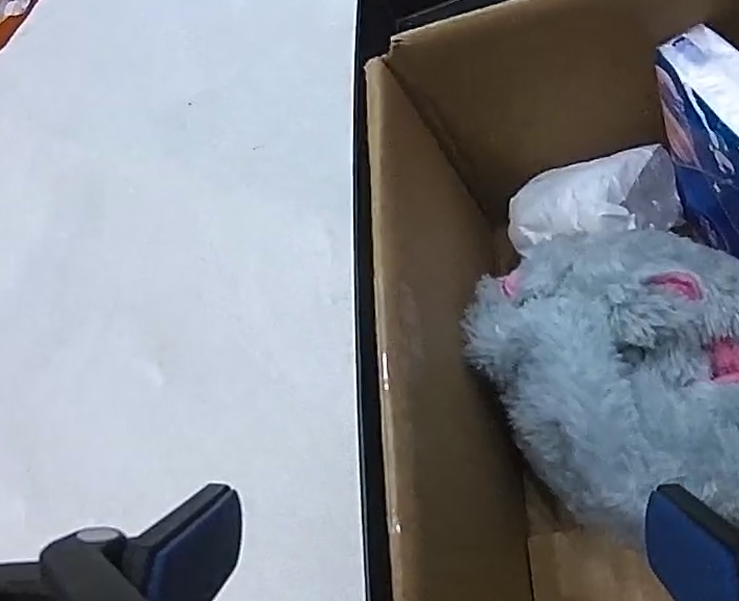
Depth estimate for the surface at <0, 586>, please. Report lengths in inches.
approximately 3 in

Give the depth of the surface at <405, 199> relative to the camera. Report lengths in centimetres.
approximately 20 cm

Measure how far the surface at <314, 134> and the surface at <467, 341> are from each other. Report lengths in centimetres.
approximately 19 cm

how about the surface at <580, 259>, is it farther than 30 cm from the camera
no

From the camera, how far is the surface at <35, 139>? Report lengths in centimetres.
approximately 50 cm

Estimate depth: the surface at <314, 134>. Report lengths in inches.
approximately 14 in

